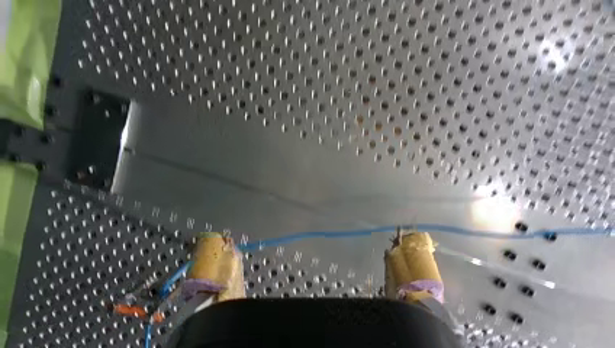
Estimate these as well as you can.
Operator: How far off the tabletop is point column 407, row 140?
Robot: Relative to the tabletop, the height of point column 407, row 140 is 0.0cm.
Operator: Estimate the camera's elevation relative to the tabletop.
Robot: The camera is 44.7cm above the tabletop.
